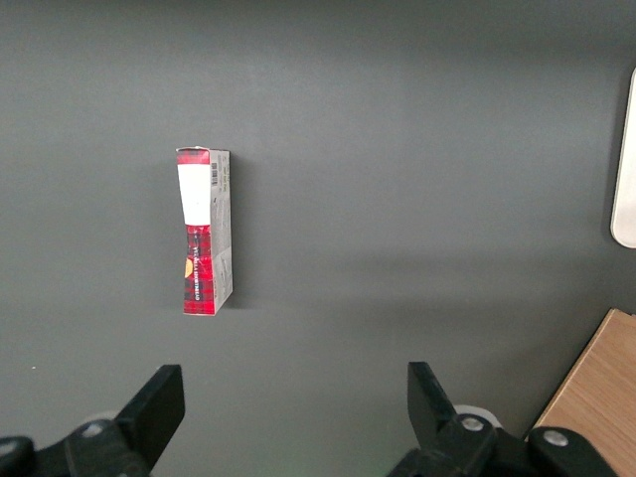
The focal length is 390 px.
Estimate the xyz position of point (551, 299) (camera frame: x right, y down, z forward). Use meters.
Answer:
(0.342, 0.083, 0.570)

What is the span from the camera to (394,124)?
515 millimetres

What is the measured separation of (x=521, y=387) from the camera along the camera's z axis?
0.606m

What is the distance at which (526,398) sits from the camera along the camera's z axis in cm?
61.1

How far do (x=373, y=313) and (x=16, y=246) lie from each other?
0.526m

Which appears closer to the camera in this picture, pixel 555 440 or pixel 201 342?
pixel 555 440

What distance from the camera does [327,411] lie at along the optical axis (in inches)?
24.27

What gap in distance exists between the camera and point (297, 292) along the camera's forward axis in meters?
0.569

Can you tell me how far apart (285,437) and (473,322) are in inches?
13.85

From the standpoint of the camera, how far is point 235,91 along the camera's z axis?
505 mm

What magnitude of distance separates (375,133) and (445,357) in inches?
13.94

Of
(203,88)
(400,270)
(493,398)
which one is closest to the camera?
(203,88)

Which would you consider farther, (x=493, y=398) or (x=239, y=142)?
(x=493, y=398)

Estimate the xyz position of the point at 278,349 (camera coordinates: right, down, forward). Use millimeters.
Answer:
(-64, 162, 590)

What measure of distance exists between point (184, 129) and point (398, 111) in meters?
0.287

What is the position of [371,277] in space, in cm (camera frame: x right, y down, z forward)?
(7.4, 5.0, 56.4)

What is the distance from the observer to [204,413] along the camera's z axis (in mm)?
616

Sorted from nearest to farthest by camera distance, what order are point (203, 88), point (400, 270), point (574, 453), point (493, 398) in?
point (574, 453), point (203, 88), point (400, 270), point (493, 398)

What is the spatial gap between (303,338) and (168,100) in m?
0.384

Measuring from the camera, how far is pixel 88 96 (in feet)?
1.659

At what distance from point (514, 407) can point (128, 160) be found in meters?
0.692

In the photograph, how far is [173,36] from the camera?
0.491 meters
